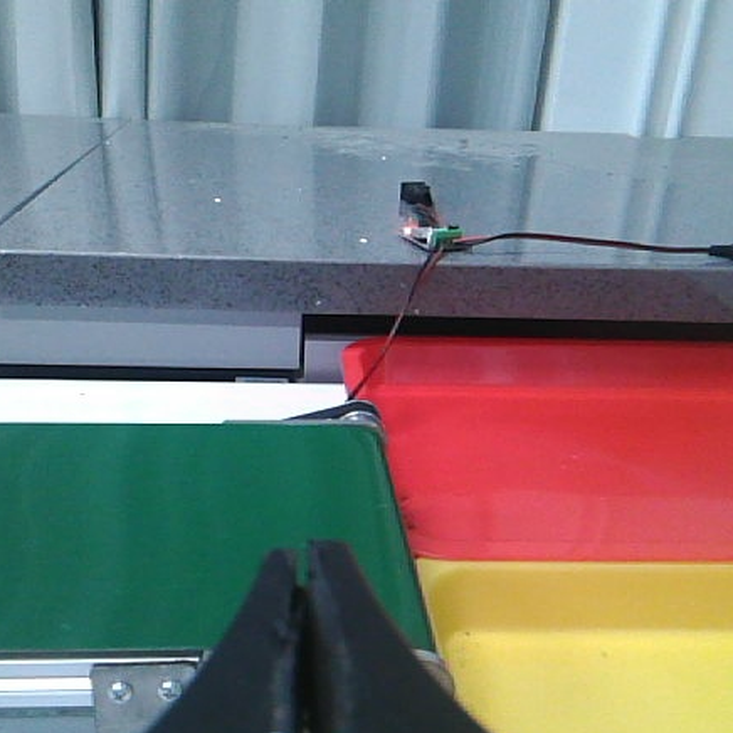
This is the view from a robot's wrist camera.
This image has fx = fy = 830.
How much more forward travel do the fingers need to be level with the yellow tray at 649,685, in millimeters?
183 mm
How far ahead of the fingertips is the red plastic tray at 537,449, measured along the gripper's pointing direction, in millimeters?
379 mm
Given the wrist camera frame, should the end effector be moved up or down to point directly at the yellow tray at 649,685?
down
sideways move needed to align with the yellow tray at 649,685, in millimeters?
right 140 mm
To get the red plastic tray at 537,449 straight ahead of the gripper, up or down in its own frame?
down
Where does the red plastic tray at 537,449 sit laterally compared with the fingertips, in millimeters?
right 144 mm
